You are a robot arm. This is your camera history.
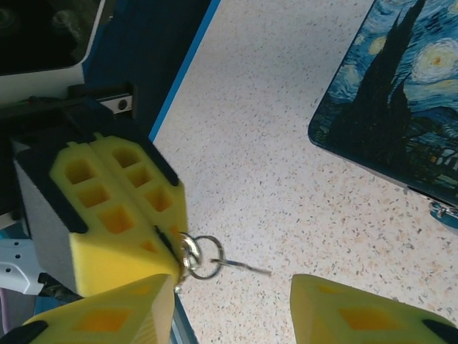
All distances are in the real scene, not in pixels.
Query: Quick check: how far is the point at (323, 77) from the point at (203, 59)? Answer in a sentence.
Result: They're about 32.7 cm apart.
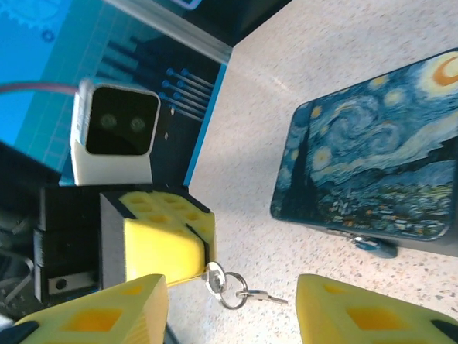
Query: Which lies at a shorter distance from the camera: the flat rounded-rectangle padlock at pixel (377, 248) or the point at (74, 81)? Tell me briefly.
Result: the flat rounded-rectangle padlock at pixel (377, 248)
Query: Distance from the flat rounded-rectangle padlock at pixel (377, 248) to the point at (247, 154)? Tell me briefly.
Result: Around 34.0 cm.
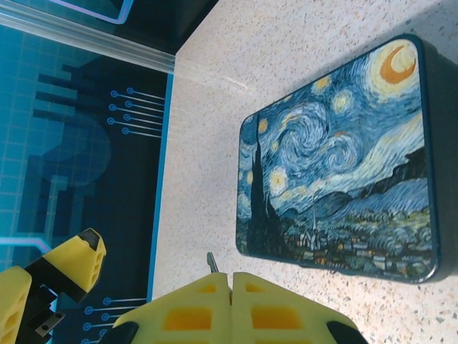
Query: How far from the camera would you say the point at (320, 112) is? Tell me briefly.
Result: 20.6 cm, roughly.
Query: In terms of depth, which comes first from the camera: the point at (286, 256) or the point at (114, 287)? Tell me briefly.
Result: The point at (286, 256), I think.
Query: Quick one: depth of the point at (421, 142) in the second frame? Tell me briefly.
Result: Somewhere near 19.7 cm.
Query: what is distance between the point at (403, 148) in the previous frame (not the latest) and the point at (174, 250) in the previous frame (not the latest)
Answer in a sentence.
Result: It's about 16.9 cm.
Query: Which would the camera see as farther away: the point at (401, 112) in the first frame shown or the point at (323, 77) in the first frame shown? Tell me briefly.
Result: Probably the point at (323, 77) in the first frame shown.
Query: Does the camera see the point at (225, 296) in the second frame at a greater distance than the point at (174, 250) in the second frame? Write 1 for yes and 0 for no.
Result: 1
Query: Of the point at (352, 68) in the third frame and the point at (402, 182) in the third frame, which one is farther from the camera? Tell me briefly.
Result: Probably the point at (352, 68) in the third frame.
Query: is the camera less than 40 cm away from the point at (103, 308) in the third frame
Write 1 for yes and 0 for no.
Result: 0
